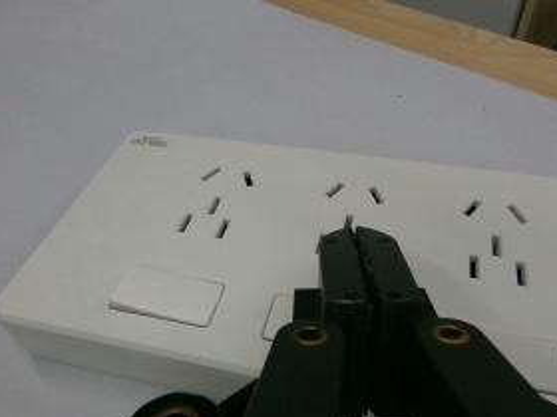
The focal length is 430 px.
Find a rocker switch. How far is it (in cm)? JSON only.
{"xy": [168, 296], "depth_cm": 11.7}
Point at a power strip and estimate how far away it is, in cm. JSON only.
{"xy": [195, 247], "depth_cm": 12.9}
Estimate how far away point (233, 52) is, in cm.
26.0
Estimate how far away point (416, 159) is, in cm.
18.9
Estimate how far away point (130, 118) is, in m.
0.219
